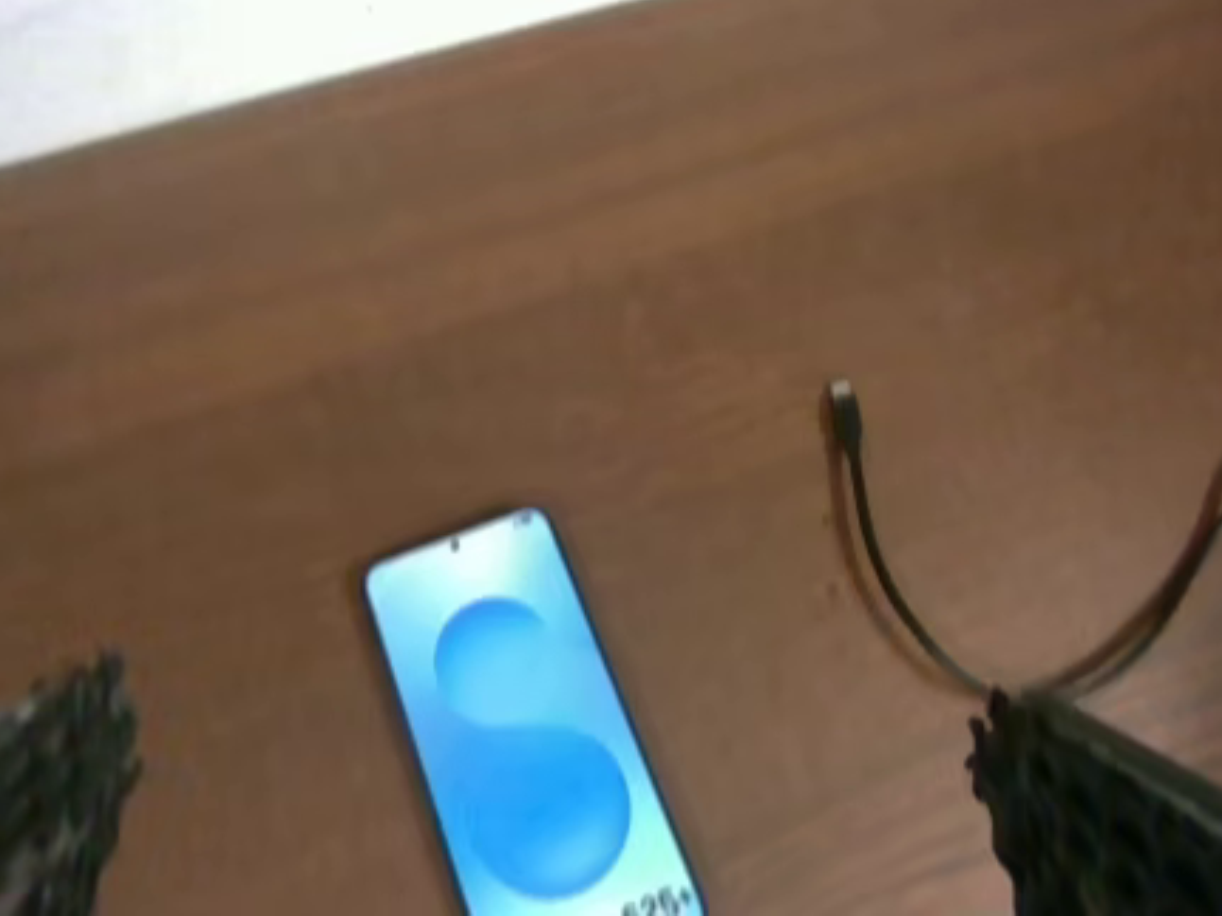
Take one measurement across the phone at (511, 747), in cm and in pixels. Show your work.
True size ≈ 7.4 cm
Opposite edges: (427, 779), (623, 706)
Apparent size = √((623 - 427)² + (779 - 706)²) = 209 px
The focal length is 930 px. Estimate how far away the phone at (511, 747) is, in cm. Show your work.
Depth = focal length × true size / apparent size = 930 × 7.4 / 209 = 32.9 cm
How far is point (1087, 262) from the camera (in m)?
0.428
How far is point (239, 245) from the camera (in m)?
0.412
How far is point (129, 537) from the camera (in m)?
0.357
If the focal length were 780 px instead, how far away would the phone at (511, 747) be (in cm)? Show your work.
Depth = focal length × true size / apparent size = 780 × 7.4 / 209 = 27.6 cm
